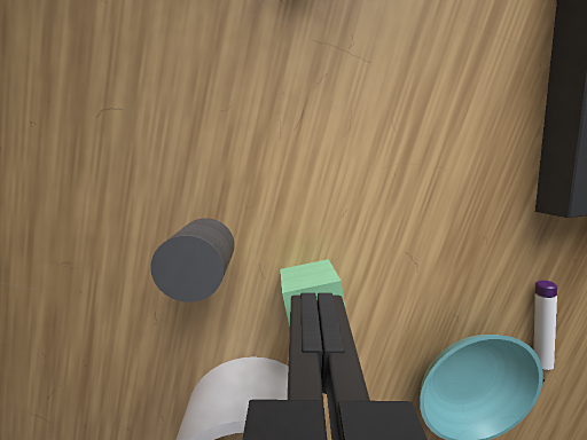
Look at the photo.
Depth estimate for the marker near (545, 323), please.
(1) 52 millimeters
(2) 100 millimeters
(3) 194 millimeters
(3)
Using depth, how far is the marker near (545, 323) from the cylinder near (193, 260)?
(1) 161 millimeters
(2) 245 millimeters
(2)
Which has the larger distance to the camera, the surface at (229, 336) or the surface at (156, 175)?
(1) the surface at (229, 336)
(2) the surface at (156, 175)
(1)
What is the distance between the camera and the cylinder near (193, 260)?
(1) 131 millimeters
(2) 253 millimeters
(1)
